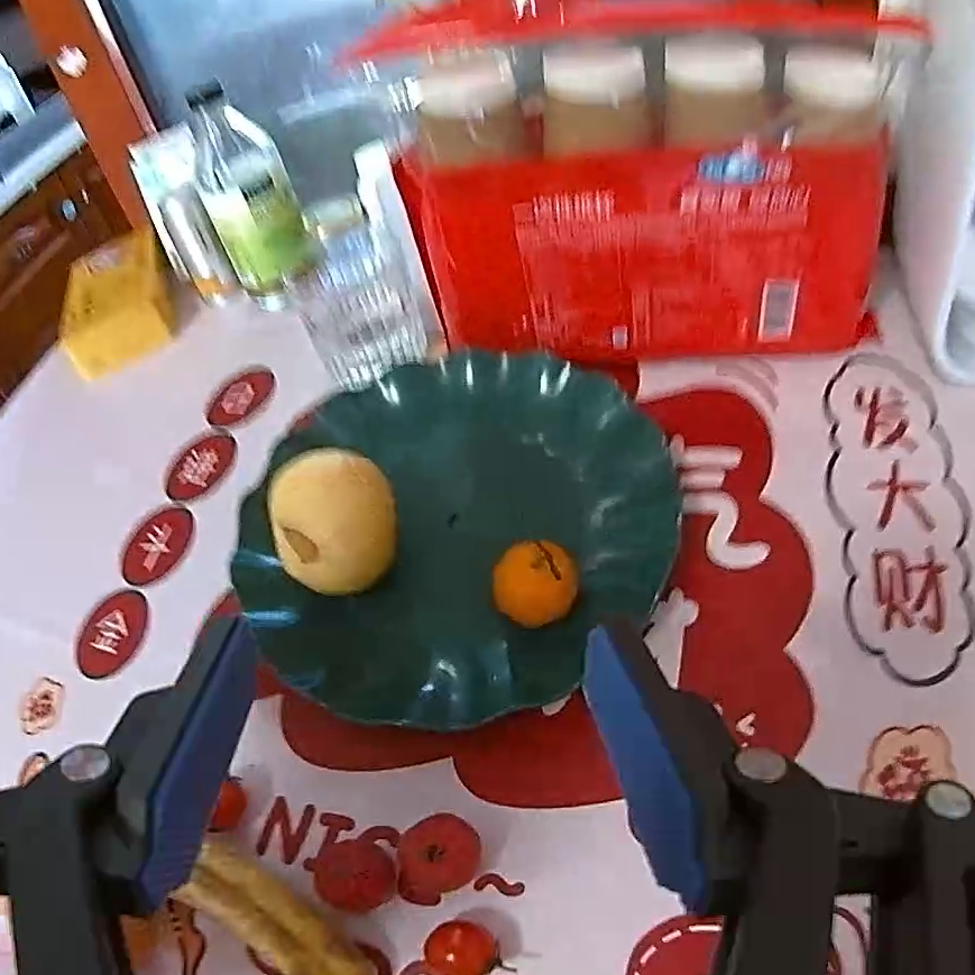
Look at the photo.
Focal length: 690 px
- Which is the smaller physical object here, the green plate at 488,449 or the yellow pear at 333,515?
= yellow pear
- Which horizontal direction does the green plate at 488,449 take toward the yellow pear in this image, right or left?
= left
